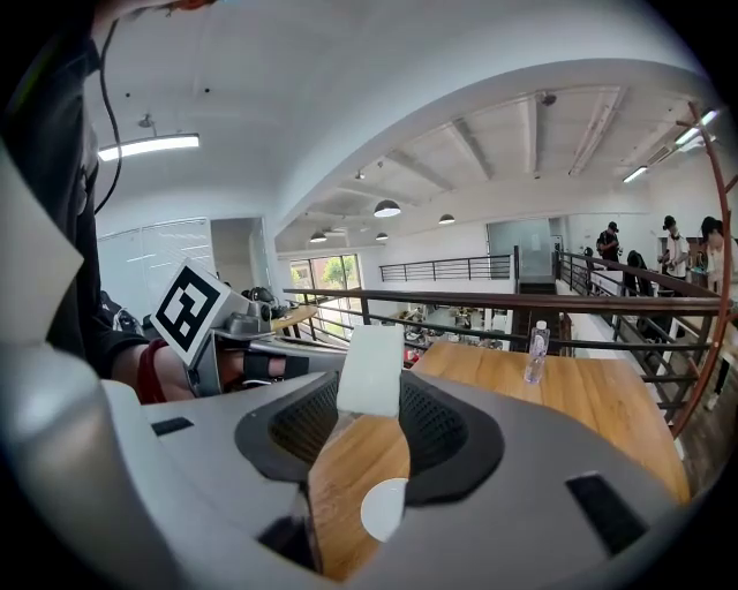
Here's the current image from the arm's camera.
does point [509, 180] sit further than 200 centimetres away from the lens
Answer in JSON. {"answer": true}
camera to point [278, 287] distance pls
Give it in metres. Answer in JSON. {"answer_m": 2.762}
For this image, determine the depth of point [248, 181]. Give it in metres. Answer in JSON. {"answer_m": 2.167}
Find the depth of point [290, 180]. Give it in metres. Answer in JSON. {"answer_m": 1.981}
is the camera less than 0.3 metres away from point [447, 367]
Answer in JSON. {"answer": false}
